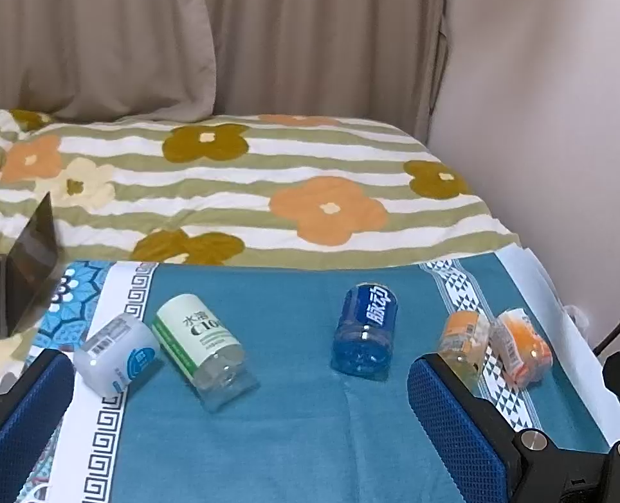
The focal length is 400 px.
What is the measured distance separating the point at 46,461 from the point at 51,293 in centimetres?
49.7

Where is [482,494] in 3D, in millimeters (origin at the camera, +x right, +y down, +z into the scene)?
(42, 54, 72)

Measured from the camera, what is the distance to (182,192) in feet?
3.154

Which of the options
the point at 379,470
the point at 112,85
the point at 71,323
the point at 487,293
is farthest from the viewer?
the point at 112,85

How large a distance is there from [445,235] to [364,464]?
68.9 cm

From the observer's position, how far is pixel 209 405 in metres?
0.367

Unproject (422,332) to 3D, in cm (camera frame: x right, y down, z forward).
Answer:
(14.4, 10.1, 48.0)

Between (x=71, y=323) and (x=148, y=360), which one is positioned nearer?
(x=148, y=360)

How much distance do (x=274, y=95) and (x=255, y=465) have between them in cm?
141.7

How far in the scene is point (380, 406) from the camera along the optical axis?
0.394 metres

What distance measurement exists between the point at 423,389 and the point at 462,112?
1.454 metres

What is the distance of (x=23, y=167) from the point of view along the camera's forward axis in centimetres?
96.4

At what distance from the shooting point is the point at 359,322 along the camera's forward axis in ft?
1.314

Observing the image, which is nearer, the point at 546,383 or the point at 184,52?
the point at 546,383

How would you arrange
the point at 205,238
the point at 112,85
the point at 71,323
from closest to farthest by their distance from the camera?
the point at 71,323 → the point at 205,238 → the point at 112,85

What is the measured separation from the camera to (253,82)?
4.653ft

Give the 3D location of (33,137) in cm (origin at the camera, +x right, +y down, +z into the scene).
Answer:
(-93.6, -39.6, 108.3)

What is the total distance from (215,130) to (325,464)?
1.072m

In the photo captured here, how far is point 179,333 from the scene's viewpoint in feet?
1.193

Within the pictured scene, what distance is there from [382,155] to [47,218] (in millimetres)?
981

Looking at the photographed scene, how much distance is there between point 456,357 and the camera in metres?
0.385

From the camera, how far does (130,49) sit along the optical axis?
1.160 metres

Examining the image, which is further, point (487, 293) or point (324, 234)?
point (324, 234)
